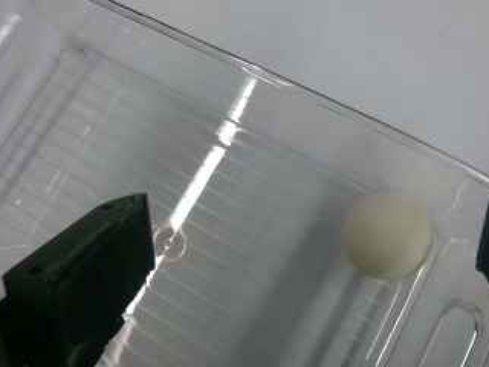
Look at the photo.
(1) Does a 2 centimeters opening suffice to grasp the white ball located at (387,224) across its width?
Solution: No.
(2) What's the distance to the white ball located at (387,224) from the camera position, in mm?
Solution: 178
